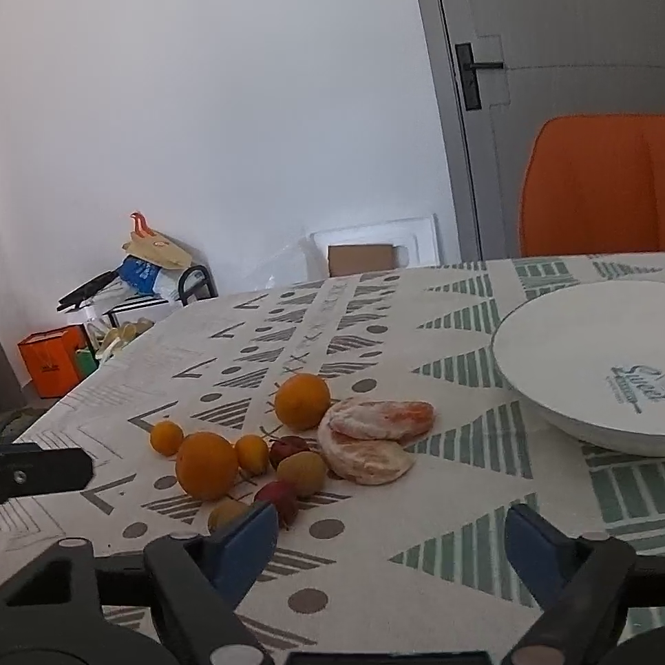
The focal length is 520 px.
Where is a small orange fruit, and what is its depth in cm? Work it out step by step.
Pixel: (303, 400)
Edges: (287, 425), (317, 376)
Size in the image = √((317 - 287)² + (425 - 376)²) = 57 px
Actual size ≈ 3.8 cm
Depth = focal length × actual size / size in the image = 520 × 3.8 / 57 = 34.7 cm
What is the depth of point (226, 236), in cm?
187.3
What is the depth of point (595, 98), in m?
1.387
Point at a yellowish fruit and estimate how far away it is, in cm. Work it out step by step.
Pixel: (250, 447)
Edges: (248, 435), (258, 475)
Size in the image = √((258 - 248)² + (475 - 435)²) = 41 px
Actual size ≈ 2.6 cm
Depth = focal length × actual size / size in the image = 520 × 2.6 / 41 = 33.0 cm
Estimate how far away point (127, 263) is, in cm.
179.6
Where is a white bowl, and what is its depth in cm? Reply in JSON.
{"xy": [632, 366], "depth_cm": 32.6}
